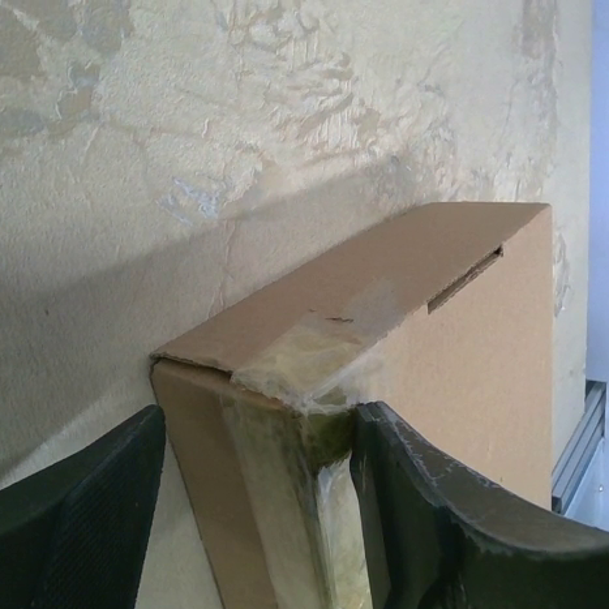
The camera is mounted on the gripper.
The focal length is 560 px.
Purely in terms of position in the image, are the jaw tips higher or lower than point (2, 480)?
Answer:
higher
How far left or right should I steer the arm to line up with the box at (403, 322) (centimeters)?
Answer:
3.9 cm to the right
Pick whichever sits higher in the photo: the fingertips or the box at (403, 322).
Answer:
the box at (403, 322)
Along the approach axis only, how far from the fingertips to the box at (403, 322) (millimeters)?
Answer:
24 mm
